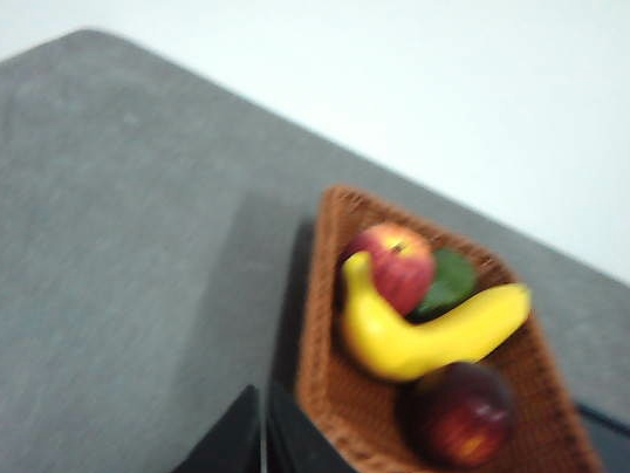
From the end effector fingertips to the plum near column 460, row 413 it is 223 millimeters.
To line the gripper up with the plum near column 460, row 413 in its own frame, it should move 113 millimeters right and 114 millimeters down.
